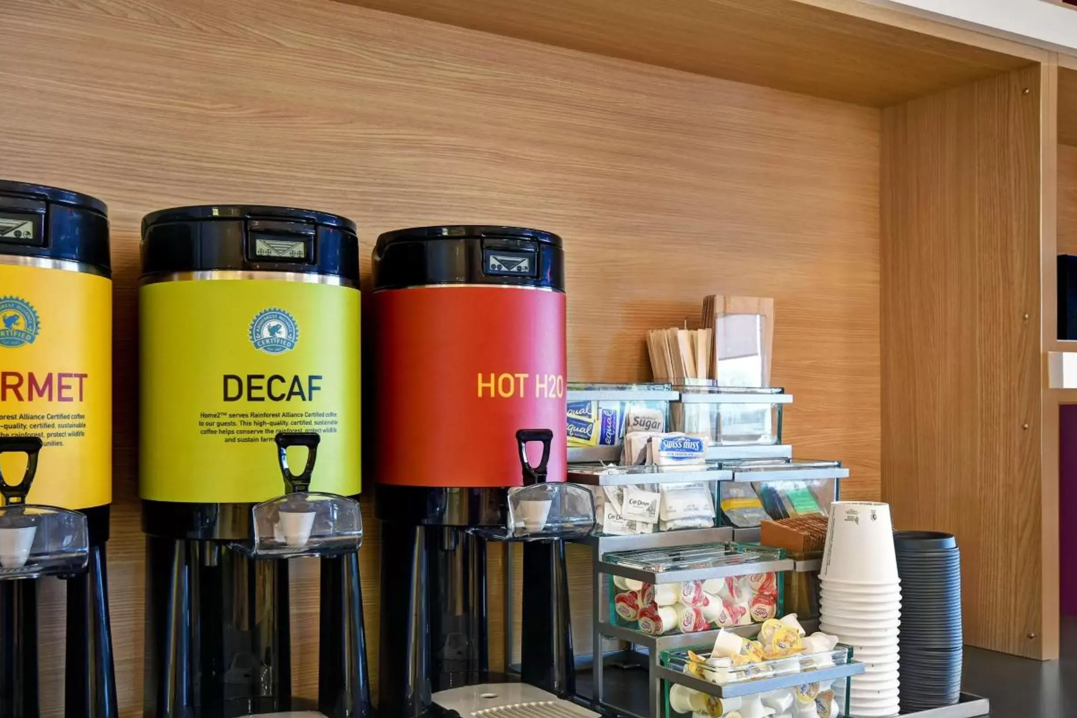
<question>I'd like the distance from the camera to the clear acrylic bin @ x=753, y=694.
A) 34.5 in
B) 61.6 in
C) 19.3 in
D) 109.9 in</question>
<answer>B)</answer>
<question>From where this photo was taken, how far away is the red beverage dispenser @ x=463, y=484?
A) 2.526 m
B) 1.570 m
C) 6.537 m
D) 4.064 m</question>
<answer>B)</answer>
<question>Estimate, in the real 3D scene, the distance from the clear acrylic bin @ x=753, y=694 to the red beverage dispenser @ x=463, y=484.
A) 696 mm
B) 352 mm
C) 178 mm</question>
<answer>B)</answer>
